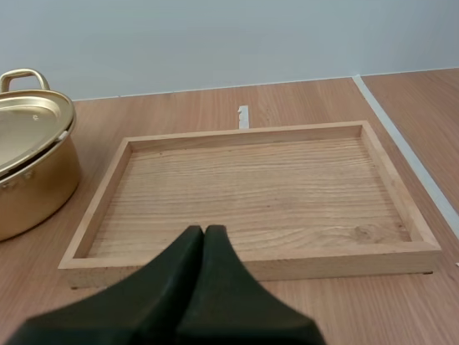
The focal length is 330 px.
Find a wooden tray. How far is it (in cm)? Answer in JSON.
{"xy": [313, 202], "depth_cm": 27.6}
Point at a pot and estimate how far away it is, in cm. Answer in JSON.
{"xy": [25, 160], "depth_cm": 24.5}
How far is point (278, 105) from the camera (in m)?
0.43
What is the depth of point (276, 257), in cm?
22.0
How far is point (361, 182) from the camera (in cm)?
28.9
